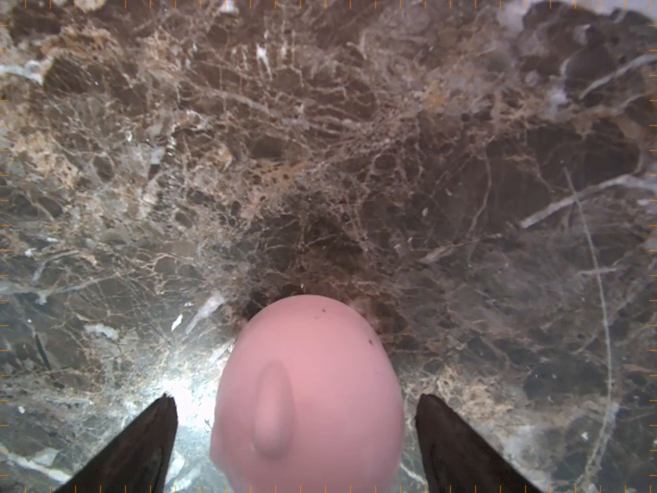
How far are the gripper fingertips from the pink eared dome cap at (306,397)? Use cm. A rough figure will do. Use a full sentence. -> The straight-line distance between the gripper tips and the pink eared dome cap at (306,397) is 3 cm.
